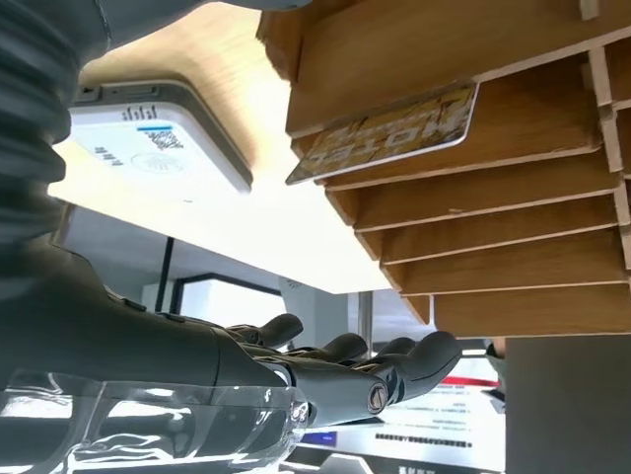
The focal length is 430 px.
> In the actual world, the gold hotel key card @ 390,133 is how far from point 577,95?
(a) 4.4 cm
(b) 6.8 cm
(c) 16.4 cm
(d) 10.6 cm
b
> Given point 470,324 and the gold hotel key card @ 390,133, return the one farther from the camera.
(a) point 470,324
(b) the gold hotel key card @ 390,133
a
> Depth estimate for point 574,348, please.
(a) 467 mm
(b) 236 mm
b
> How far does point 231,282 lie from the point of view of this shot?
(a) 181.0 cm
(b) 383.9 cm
b
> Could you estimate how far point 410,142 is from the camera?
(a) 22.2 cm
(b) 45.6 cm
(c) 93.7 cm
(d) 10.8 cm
d
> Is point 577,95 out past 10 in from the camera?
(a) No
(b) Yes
a
